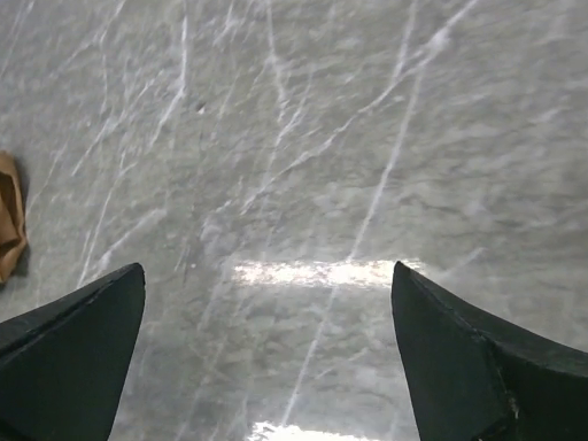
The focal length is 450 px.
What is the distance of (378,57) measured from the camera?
1.235 ft

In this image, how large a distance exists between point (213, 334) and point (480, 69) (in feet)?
0.99

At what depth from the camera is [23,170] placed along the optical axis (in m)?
0.58

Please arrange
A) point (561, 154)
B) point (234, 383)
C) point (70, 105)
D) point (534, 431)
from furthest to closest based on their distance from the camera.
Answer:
point (70, 105) > point (234, 383) > point (561, 154) > point (534, 431)

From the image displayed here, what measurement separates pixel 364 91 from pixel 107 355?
0.31 metres

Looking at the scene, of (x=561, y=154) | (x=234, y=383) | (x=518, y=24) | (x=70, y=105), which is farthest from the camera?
(x=70, y=105)

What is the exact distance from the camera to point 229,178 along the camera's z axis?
16.51 inches

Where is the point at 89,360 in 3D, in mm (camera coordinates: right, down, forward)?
(-50, 34, 107)

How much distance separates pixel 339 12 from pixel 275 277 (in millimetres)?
243

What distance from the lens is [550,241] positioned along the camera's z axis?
288 millimetres

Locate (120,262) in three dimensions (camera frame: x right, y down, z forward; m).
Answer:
(-0.180, 0.043, 0.461)

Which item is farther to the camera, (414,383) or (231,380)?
(231,380)

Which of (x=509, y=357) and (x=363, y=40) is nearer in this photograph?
(x=509, y=357)

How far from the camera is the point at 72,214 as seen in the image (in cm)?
51.5

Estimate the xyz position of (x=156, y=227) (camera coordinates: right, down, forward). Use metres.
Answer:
(-0.138, 0.007, 0.448)

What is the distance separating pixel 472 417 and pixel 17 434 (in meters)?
0.08

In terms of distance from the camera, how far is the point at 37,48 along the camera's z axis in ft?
2.10

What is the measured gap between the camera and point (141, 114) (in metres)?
0.50

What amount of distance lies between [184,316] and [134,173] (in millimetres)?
171

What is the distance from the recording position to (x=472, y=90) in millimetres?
334

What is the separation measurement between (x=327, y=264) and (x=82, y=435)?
263 mm

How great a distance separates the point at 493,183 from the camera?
0.31 metres

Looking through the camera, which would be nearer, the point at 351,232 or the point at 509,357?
the point at 509,357
